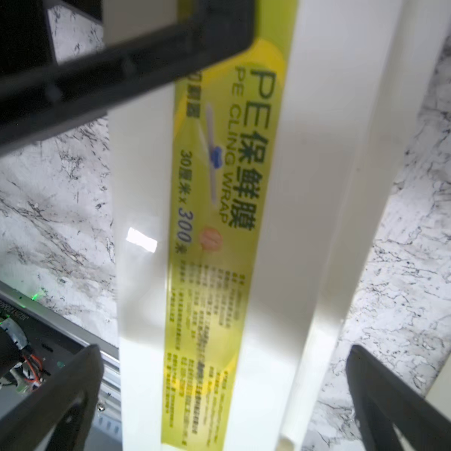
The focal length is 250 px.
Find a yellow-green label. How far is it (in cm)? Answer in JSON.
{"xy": [228, 97], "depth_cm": 6.6}
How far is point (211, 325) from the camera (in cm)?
8.9
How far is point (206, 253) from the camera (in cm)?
8.1
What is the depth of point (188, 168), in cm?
7.3
